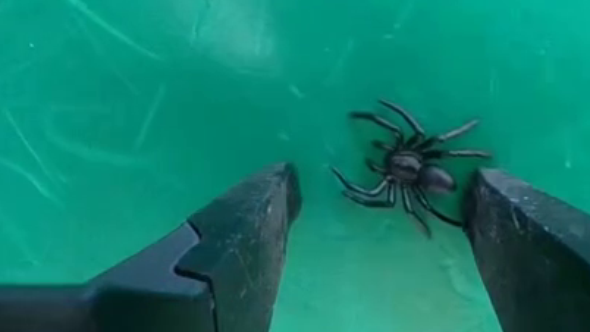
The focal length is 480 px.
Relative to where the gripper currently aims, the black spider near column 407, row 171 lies 0.003 metres right and 0.009 metres up.
